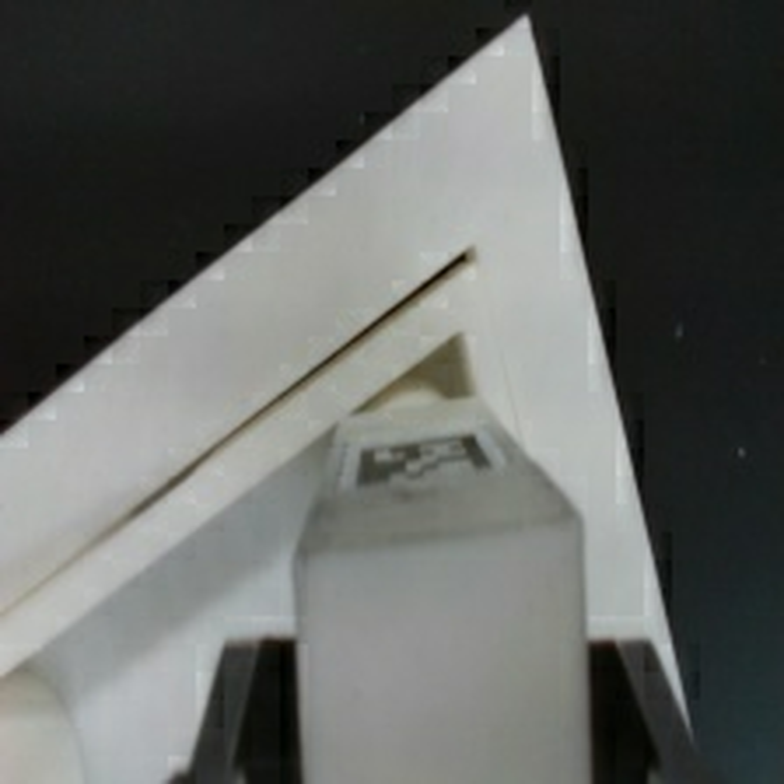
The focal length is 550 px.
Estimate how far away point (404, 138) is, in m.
0.119
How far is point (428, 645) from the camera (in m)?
0.059
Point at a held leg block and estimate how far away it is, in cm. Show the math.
Pixel: (435, 596)
Endpoints: (295, 599), (582, 589)
Apparent size = sqrt((582 - 295)**2 + (599 - 589)**2) = 287 px
True size ~ 3.1 cm
Depth = focal length * true size / apparent size = 550 * 3.1 / 287 = 5.9 cm
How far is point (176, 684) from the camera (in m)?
0.152
